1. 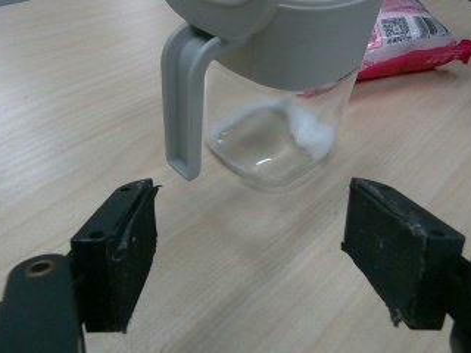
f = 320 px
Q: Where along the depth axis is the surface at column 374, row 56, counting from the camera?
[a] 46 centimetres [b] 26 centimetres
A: [b] 26 centimetres
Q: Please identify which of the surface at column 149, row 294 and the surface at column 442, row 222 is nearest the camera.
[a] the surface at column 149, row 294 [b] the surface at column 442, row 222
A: [b] the surface at column 442, row 222
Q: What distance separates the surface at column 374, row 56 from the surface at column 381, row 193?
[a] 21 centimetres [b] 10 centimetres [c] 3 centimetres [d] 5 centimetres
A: [a] 21 centimetres
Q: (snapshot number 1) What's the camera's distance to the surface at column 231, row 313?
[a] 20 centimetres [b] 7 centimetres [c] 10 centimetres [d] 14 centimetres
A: [d] 14 centimetres
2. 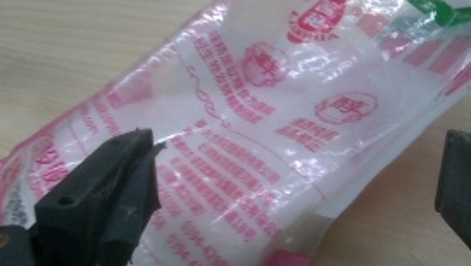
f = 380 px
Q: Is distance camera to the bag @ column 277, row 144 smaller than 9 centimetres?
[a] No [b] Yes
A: [a] No
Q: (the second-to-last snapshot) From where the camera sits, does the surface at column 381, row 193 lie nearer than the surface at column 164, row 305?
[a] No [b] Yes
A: [b] Yes
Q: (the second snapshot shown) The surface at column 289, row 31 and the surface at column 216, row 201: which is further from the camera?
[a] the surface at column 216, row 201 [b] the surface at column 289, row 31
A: [b] the surface at column 289, row 31
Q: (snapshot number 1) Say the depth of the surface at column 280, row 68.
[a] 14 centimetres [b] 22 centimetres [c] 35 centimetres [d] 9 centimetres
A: [a] 14 centimetres
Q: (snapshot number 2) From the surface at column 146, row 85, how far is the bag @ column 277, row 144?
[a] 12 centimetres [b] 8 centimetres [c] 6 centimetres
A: [c] 6 centimetres
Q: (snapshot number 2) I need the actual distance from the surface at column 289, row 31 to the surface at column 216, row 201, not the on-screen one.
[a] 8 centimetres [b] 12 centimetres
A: [a] 8 centimetres
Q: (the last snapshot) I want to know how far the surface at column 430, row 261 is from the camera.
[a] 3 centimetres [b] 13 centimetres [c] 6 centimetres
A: [b] 13 centimetres
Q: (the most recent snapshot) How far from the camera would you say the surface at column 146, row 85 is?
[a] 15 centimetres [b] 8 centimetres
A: [a] 15 centimetres
